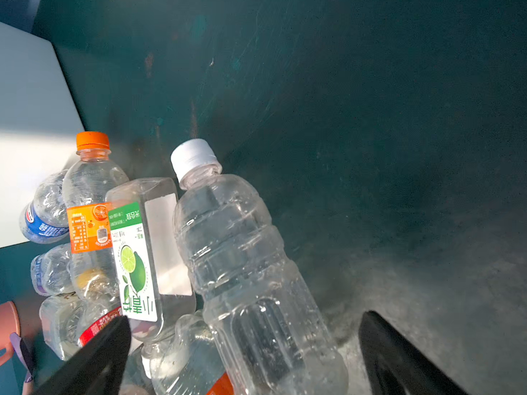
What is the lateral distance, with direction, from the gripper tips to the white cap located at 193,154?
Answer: left 2.6 centimeters
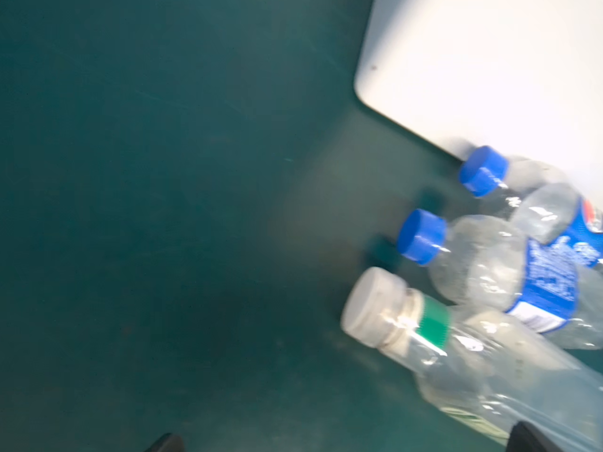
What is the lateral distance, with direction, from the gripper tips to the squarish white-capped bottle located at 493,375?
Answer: right 8.3 centimeters
